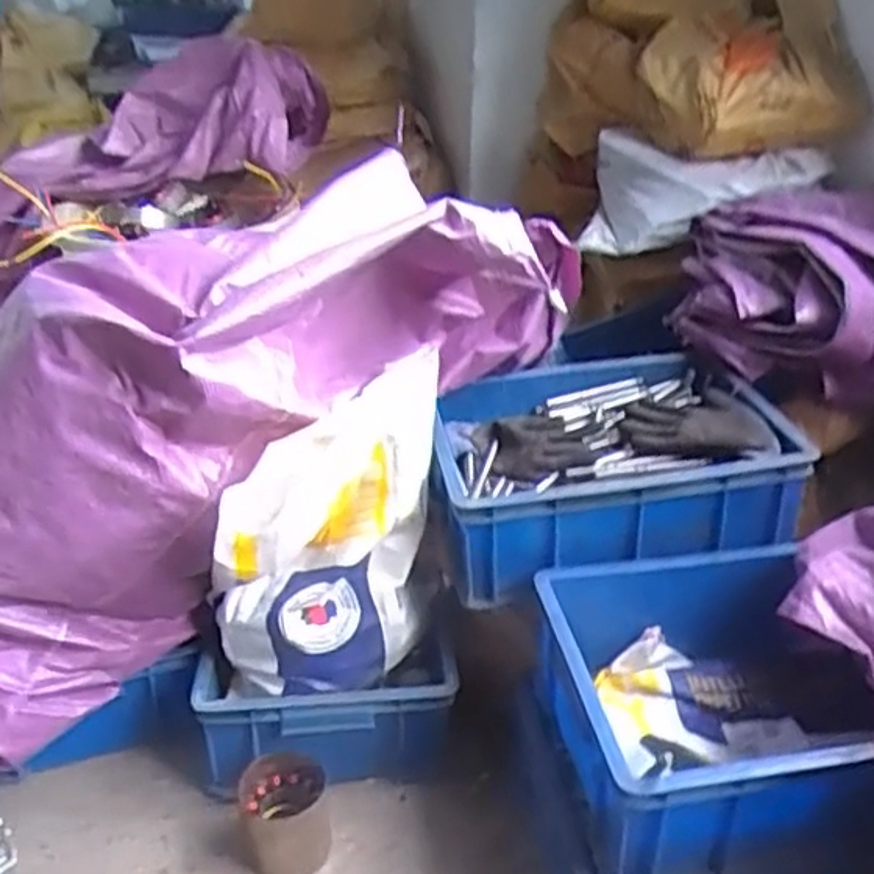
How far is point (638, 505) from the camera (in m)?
1.04
